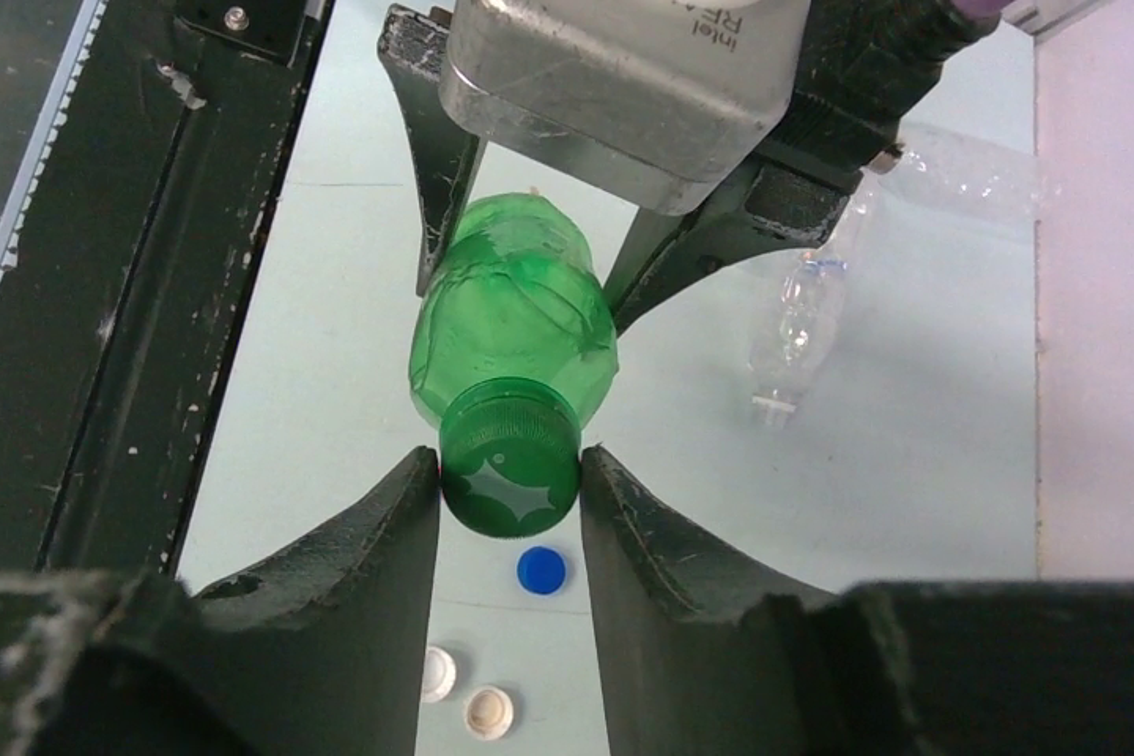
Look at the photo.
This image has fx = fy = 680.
If y increases upward from the bottom of the image, is the y of the blue cap near (539, 563) minus the y of the green bottle near (515, 355) negative or positive? Answer in JSON.
=> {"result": "negative"}
Viewed upside down, would the white bottle cap near (441, 668) look higher in the photo than the green cap near (511, 424)? Answer in JSON.
=> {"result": "yes"}
